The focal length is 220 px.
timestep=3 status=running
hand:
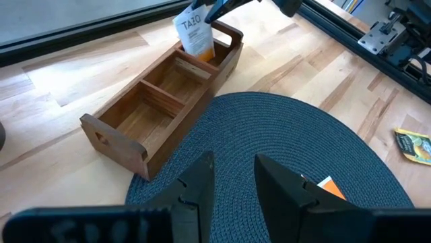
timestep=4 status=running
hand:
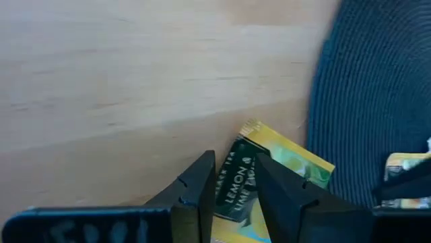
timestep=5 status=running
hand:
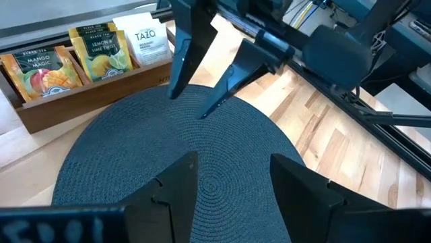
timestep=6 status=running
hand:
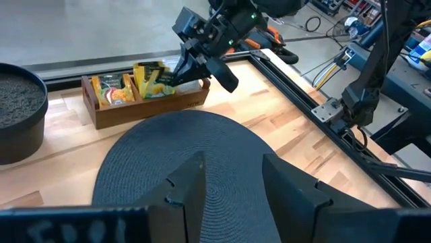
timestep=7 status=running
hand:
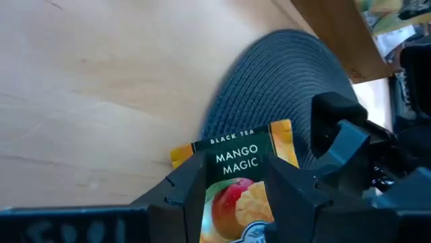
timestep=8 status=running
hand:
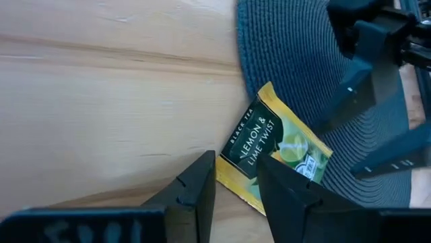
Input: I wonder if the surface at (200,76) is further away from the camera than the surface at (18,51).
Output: Yep
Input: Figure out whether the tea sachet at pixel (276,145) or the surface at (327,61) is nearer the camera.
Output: The tea sachet at pixel (276,145).
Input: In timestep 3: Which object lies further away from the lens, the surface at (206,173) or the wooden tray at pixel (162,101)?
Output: The more distant is the wooden tray at pixel (162,101).
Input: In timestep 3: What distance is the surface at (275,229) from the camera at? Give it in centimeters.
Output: 7.9 cm or so.
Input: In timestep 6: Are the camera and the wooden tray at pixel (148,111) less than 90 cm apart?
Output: Yep
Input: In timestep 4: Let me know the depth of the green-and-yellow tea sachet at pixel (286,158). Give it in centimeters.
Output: Depth: 12.3 cm.
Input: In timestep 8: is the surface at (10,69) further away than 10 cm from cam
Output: Nope
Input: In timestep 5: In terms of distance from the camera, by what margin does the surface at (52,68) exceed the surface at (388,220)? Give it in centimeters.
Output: 23.3 cm, approximately.
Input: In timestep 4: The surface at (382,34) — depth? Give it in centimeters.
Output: Around 16.7 cm.
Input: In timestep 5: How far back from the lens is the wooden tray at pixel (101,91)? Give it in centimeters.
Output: I'd estimate 29.9 cm.
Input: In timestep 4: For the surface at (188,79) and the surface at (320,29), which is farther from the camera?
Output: Farther: the surface at (320,29)
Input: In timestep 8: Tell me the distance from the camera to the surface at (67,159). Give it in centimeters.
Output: Its depth is about 7.3 cm.
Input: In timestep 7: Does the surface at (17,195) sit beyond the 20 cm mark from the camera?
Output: Nope
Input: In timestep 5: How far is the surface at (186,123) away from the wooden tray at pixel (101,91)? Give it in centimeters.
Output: I get 13.2 cm.
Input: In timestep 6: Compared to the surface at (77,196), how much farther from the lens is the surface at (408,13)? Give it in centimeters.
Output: Close to 9.1 cm.
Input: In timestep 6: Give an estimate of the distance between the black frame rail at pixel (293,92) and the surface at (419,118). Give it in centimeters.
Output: Straight line: 45.9 cm.
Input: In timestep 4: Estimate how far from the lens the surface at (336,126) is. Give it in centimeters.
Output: Somewhere near 14.6 cm.
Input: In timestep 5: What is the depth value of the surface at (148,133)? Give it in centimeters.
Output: Around 32.3 cm.
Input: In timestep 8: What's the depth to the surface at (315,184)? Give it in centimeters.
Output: The camera is 7.3 cm from the surface at (315,184).
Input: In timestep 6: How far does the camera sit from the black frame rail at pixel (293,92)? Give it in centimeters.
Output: The camera is 69.8 cm from the black frame rail at pixel (293,92).
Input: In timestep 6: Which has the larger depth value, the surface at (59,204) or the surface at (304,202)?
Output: The surface at (59,204) is the more distant one.
